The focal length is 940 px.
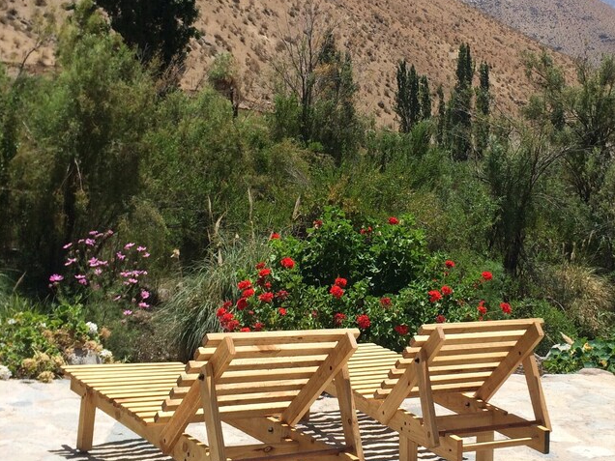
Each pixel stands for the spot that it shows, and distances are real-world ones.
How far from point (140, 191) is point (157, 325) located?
2.06m

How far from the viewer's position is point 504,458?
16.7 ft

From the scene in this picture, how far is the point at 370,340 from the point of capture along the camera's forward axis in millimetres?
7269

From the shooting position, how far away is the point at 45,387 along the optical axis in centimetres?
623

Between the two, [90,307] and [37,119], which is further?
[37,119]

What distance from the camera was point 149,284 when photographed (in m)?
9.05

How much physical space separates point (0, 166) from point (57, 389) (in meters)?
3.79

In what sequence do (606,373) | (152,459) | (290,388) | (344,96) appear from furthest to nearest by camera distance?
(344,96) > (606,373) > (152,459) > (290,388)

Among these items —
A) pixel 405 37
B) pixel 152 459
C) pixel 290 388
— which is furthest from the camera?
pixel 405 37

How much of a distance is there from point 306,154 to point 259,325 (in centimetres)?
496

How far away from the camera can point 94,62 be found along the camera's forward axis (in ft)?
30.2

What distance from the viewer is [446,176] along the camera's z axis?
40.4 ft

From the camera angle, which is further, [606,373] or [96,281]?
[96,281]

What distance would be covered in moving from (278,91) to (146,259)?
5571 mm

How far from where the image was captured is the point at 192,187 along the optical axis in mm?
10208

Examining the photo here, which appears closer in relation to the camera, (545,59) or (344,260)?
(344,260)

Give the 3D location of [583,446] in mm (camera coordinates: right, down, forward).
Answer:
(1557, 1215, 5269)

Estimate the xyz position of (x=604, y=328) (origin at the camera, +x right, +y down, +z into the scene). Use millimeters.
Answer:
(3101, 1021, 9671)

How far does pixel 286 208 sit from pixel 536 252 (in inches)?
146

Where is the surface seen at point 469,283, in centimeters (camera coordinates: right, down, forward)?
(137, 45, 792)

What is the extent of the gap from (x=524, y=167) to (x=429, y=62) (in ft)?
117

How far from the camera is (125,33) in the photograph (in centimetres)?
1841

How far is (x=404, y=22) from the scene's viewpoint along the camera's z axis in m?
48.5
